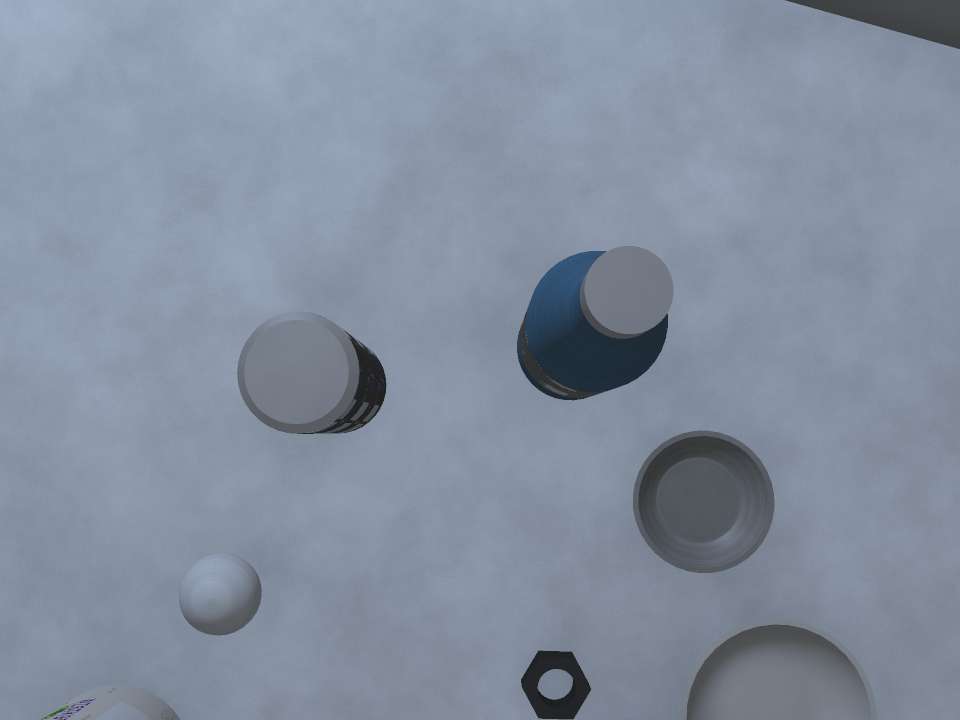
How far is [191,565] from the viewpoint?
567 millimetres

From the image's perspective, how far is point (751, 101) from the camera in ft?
1.918

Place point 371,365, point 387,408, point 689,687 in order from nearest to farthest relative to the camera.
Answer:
point 371,365, point 689,687, point 387,408

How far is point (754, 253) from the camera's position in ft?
1.897

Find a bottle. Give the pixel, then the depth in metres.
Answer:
[595, 322], 0.349 metres

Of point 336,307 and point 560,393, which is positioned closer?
point 560,393

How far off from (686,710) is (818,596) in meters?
0.099

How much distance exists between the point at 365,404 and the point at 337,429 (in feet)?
0.059

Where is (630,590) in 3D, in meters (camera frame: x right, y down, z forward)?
(0.083, 0.127, 0.565)

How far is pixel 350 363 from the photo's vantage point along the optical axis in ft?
1.447

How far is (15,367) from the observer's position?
575 mm

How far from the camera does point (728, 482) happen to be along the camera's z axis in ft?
1.855

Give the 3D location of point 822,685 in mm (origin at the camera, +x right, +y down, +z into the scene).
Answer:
(186, 177, 556)

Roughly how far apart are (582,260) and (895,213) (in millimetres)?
252

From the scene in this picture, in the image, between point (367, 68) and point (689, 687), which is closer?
point (689, 687)

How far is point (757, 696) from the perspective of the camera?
1.828 feet

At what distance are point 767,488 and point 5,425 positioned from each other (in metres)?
0.422

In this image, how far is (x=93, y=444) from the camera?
0.572 m

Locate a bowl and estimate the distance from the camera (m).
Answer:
(703,501), 0.565 m
